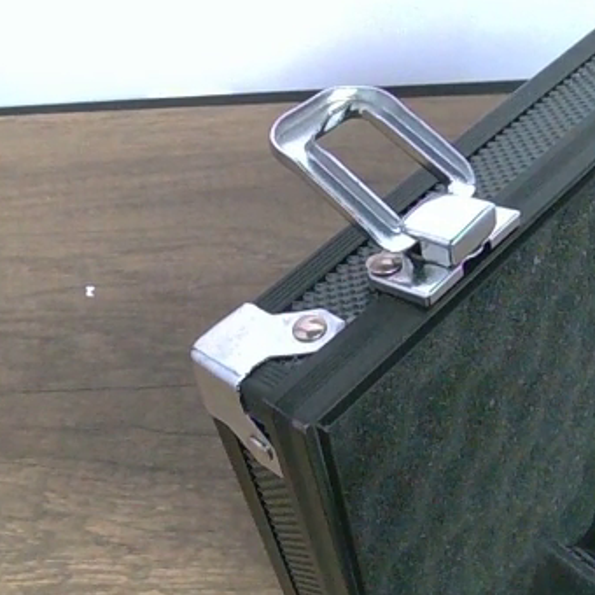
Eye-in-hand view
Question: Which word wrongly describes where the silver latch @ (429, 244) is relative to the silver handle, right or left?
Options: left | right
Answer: left

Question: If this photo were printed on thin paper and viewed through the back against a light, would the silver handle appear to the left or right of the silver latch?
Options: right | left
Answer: right

